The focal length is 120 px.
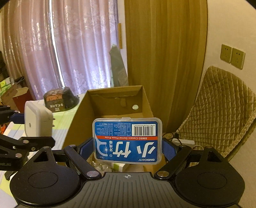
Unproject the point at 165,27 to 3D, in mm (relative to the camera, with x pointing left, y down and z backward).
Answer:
(-194, -429, -484)

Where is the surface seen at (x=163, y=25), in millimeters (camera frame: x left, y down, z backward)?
(-180, -436, -476)

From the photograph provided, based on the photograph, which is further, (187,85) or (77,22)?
(77,22)

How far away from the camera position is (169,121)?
89.4 cm

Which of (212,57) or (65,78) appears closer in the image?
(212,57)

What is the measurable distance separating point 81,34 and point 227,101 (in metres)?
1.492

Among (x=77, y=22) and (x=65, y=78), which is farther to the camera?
(x=65, y=78)

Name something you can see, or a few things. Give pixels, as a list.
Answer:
- clear floss-pick case (127, 142)

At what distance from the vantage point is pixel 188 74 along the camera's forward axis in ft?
2.171

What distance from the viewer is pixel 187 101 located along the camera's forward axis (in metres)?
0.793

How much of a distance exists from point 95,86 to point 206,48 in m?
1.339

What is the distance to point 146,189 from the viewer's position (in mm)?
46

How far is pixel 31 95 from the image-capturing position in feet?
1.679

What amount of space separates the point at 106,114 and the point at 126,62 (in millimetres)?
311

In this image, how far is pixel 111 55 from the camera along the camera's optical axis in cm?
37.4

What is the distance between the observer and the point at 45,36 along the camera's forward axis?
983 millimetres

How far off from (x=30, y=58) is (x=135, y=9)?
1.516 metres

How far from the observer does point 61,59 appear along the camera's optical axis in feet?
4.062
